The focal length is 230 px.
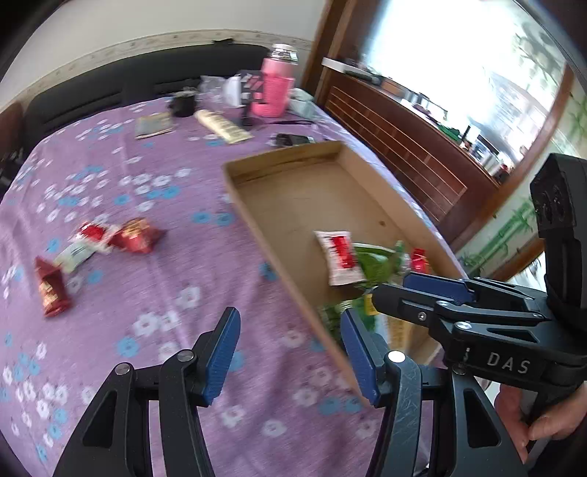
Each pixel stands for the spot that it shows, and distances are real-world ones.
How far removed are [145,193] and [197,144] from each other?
14.5 cm

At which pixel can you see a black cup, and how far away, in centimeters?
[183, 104], 38.1 centimeters

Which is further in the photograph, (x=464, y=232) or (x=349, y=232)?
(x=464, y=232)

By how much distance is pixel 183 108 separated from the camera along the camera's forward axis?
38.9cm

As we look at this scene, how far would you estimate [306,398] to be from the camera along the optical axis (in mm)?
169

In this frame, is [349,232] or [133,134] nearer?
[349,232]

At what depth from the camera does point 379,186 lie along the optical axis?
308mm

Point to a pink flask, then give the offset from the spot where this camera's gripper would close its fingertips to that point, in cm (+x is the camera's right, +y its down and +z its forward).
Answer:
(275,83), offset (-3.1, -40.0, 25.3)

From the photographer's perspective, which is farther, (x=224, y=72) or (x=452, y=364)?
(x=224, y=72)

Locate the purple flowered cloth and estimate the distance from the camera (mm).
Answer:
[146, 176], 274 mm

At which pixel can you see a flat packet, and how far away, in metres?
[153,124], 0.360 metres

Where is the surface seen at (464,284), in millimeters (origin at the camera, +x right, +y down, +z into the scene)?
(127, 23, 128)

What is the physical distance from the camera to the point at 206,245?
0.778 feet

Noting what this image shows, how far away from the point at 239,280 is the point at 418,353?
20.9 cm

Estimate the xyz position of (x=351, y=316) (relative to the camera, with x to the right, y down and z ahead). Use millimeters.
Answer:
(31, 32, 107)

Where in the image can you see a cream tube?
(223, 126)

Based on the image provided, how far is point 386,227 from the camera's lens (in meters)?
0.30

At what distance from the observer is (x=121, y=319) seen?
16.6cm

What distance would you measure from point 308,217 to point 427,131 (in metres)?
0.83

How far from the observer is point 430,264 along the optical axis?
0.28 m

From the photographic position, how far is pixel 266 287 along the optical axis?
0.23 m

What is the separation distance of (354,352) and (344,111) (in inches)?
52.09
